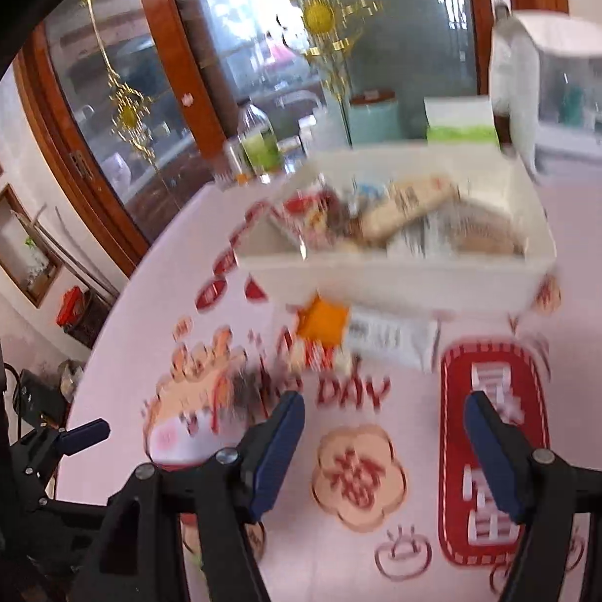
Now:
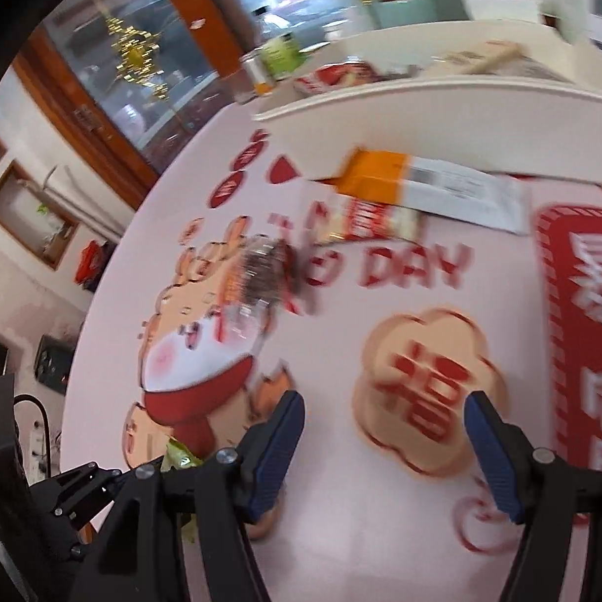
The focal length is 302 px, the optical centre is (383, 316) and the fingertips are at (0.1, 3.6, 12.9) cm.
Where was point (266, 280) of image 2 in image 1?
[250, 397]
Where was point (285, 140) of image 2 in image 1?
[259, 277]
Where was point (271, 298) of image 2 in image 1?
[252, 407]
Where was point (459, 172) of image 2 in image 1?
[387, 323]
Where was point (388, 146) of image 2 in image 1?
[338, 292]
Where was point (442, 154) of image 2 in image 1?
[379, 298]
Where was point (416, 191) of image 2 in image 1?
[354, 339]
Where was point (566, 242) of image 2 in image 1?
[466, 372]
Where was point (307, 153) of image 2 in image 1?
[277, 290]
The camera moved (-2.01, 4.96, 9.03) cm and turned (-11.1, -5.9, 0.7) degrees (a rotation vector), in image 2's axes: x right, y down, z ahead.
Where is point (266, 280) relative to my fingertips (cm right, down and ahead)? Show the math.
In image 1: (250, 397)
Lens distortion: too large to triangulate
Estimated depth ≈ 19.1 cm
Right of the camera ≈ -7.9 cm
Down from the camera ≈ -2.4 cm
Offset = (right, down, depth) - fingertips = (-7.9, -2.4, 19.1) - (0.1, 3.6, 12.9) = (-8.0, -6.0, 6.2) cm
Would closing now pinch that exact spot? no
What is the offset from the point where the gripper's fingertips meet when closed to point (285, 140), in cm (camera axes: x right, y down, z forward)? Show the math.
In image 1: (259, 277)
Lens distortion: too large to triangulate
Estimated depth ≈ 21.0 cm
Right of the camera ≈ -8.1 cm
Down from the camera ≈ -14.5 cm
Offset = (right, down, depth) - fingertips = (-8.1, -14.5, 21.0) - (0.1, 3.6, 12.9) = (-8.2, -18.1, 8.1) cm
Would closing now pinch that exact spot? no
